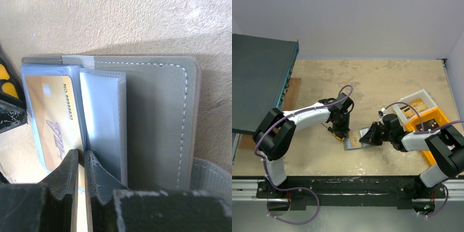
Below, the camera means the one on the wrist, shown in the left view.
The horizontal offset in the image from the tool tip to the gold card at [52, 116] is 0.8 inches to the left.
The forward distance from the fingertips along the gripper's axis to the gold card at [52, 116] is 0.9 inches.
